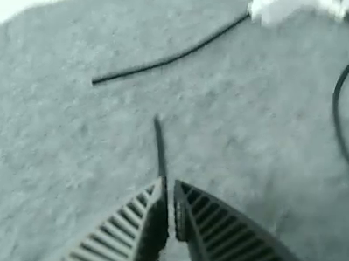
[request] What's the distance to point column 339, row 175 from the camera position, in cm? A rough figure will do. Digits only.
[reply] 20
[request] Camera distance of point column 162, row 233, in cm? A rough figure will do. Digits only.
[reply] 12
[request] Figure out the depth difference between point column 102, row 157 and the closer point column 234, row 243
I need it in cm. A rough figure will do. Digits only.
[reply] 16
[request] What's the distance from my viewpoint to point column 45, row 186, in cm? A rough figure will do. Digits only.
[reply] 25
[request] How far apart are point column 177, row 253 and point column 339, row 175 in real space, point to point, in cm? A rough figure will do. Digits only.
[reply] 9
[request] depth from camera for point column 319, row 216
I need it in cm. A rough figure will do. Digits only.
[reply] 19
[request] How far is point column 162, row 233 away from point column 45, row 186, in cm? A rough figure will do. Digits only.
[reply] 15
